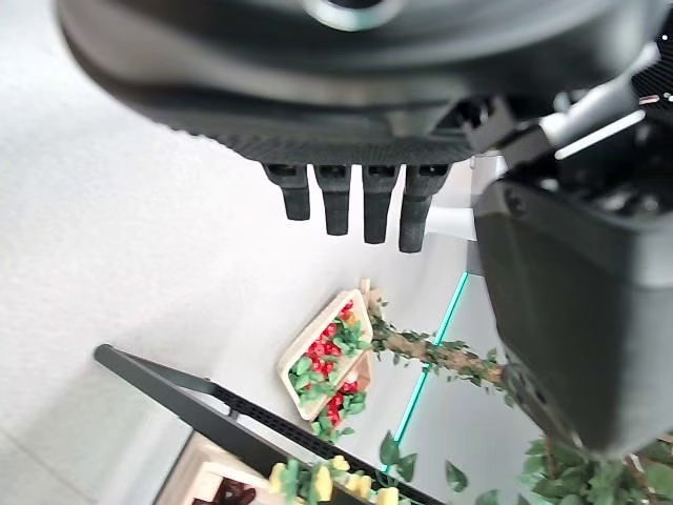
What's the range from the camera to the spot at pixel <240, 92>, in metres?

Somewhere near 0.055 m.

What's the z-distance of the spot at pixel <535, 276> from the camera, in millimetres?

That's 70 mm.

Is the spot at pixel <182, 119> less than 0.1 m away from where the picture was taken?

Yep

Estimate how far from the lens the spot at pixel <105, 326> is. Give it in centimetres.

That's 56.8 cm.

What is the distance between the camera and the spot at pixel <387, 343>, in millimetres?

1376 mm, roughly.

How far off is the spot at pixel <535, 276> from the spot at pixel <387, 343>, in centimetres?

Approximately 135.6 cm.

